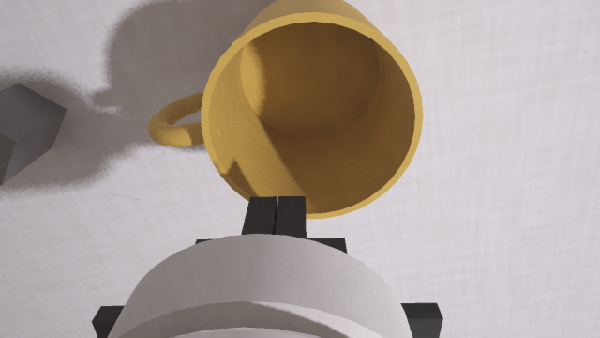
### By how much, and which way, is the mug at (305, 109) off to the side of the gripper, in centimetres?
right by 1.1 cm

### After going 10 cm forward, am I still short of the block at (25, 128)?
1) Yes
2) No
2

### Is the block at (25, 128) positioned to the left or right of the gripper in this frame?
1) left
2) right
1

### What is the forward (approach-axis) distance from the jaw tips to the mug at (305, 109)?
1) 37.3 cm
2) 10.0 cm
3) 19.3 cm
2

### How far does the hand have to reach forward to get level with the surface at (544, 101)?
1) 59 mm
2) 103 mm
2

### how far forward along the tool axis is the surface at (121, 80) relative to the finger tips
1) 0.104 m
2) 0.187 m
1

